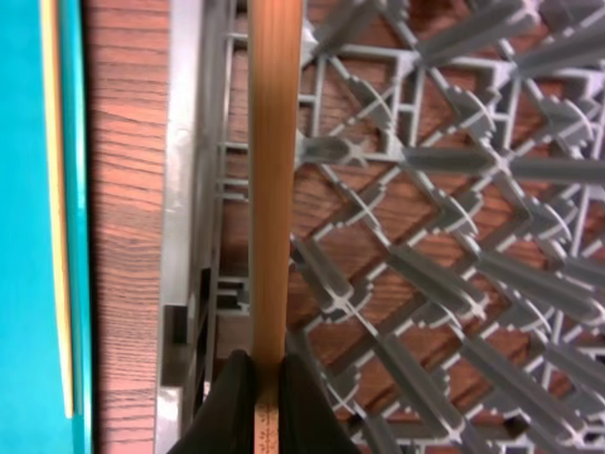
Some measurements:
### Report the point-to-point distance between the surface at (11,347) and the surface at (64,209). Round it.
9 cm

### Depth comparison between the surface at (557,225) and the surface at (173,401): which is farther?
the surface at (557,225)

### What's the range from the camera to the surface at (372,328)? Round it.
25 cm

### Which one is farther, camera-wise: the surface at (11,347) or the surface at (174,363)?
the surface at (11,347)

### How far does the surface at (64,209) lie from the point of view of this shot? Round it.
21 cm

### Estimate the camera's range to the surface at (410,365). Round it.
21 cm

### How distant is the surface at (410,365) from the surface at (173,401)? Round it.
13 cm

